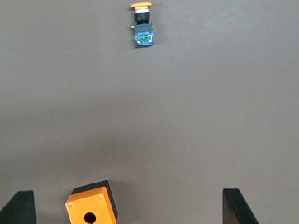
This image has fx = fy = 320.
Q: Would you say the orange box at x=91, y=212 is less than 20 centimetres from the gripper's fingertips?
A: No.
